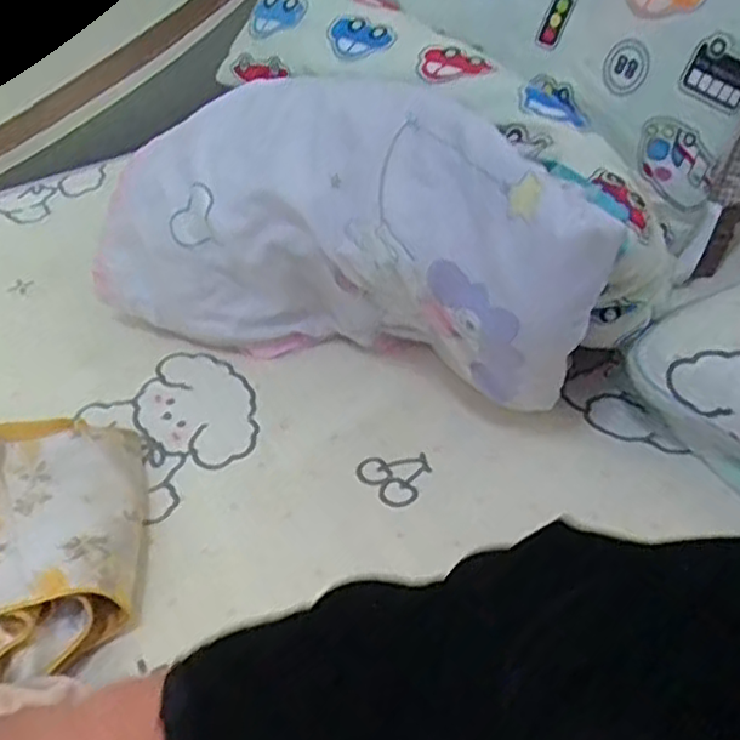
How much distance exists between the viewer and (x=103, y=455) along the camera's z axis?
66.5 cm

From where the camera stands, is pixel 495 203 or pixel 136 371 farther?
pixel 136 371

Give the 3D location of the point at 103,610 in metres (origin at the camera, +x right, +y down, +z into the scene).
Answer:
(-0.194, 0.176, 0.573)

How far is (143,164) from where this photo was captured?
757mm

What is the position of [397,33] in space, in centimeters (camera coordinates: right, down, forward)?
(2.5, -31.4, 73.4)

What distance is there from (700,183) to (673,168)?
0.110 ft

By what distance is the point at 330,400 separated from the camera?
2.484 ft

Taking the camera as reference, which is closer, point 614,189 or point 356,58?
point 614,189

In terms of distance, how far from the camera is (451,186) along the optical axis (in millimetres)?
572

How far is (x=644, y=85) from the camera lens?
70.7 cm

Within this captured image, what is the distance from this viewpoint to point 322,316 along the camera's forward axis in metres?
0.768

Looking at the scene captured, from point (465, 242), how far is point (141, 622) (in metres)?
0.376

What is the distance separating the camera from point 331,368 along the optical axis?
0.784 m

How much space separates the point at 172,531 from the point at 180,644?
106mm

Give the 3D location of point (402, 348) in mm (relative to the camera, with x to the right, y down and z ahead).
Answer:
(32, -21, 785)

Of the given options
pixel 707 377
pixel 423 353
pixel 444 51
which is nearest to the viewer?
pixel 707 377

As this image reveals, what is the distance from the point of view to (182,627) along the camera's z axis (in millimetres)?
595

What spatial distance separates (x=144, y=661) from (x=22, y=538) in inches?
5.13

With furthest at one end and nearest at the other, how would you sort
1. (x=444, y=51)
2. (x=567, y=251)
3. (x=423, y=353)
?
(x=423, y=353) > (x=444, y=51) > (x=567, y=251)

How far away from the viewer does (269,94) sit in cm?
70.5

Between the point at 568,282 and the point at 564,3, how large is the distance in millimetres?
340

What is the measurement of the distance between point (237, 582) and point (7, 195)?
72.1 cm
